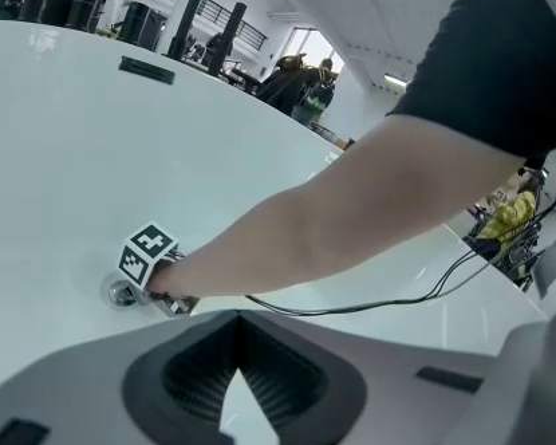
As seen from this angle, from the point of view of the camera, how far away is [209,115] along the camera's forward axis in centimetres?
35.9

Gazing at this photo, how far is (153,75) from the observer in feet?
0.81

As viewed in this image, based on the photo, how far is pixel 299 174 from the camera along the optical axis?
62.7 cm

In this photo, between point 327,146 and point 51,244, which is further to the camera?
point 327,146

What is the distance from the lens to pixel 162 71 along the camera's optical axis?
0.25 m

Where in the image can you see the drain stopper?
[123,294]

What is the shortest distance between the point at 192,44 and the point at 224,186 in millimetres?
2774

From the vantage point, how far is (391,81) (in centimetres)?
302.9

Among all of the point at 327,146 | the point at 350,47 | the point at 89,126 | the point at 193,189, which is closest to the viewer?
the point at 89,126

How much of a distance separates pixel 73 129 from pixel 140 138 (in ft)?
0.40

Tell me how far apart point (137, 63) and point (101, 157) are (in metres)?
0.18

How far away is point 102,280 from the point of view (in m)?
0.34

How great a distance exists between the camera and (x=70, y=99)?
0.605 feet

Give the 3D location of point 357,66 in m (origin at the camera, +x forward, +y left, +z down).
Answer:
(3.568, -1.776, -3.160)

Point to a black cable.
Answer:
[395, 299]

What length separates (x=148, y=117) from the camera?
28.9 centimetres

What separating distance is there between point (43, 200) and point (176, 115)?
30.7 centimetres

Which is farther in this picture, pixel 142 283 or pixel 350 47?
pixel 350 47

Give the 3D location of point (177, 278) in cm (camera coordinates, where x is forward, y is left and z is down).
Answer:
(29.2, 15.7, 9.1)
